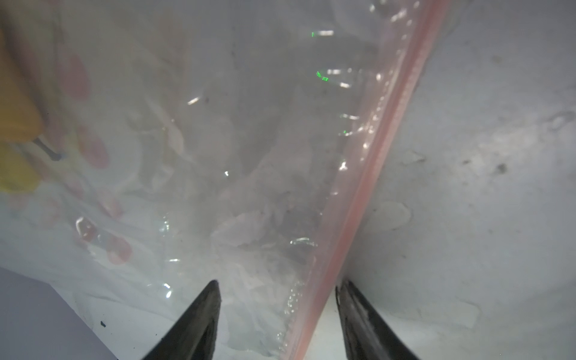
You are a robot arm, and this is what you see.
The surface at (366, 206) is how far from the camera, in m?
0.082

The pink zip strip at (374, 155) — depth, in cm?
7.3

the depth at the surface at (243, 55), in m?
0.074

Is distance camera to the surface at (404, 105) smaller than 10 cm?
Yes

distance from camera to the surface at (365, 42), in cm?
6.0

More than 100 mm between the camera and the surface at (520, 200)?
No

